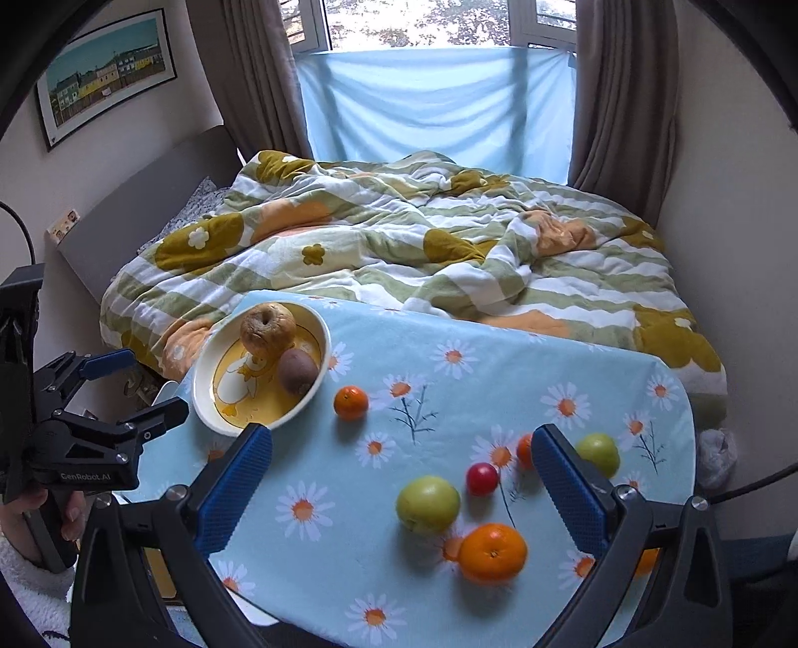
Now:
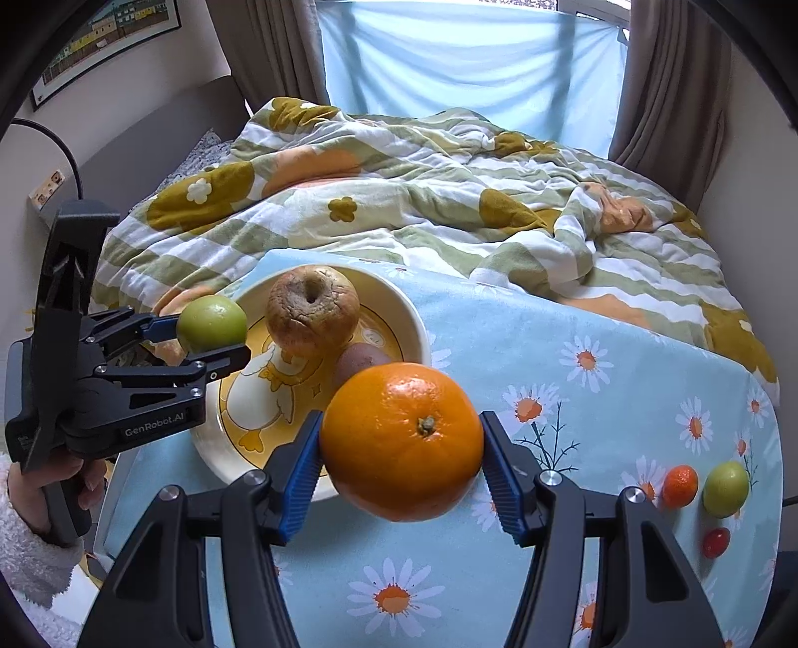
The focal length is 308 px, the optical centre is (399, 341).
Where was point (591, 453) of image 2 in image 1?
[448, 420]
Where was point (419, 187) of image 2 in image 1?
[376, 232]
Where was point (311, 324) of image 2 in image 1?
[264, 337]
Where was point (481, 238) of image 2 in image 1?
[425, 272]
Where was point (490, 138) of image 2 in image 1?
[447, 179]
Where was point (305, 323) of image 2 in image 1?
[261, 336]
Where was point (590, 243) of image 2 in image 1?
[523, 267]
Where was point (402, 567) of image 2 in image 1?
[309, 487]
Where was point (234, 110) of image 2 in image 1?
[228, 157]
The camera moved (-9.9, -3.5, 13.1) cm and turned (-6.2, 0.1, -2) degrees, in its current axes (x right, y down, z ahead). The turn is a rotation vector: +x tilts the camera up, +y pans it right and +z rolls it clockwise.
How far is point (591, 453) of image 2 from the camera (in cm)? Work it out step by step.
Same point in image 1: (448, 420)
Lens distortion: too large to triangulate
Depth ≈ 19.1 cm
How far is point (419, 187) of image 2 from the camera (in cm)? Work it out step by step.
Same point in image 1: (376, 232)
Lens distortion: too large to triangulate
Depth ≈ 63.1 cm
